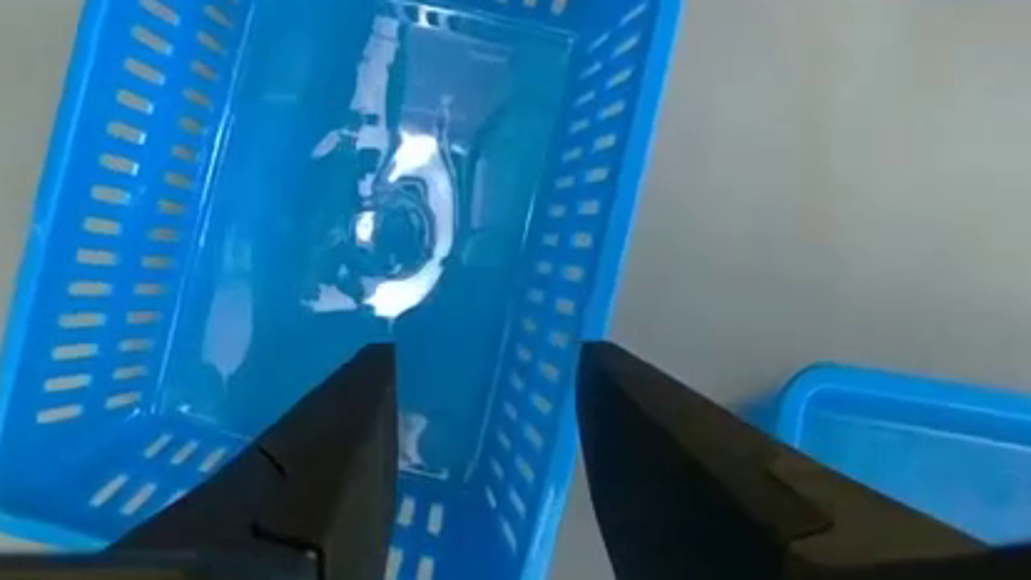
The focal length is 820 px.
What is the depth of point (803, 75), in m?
0.206
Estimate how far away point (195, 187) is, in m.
0.208
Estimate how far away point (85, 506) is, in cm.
16.7
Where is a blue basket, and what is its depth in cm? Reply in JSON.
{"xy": [377, 31], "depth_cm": 21.0}
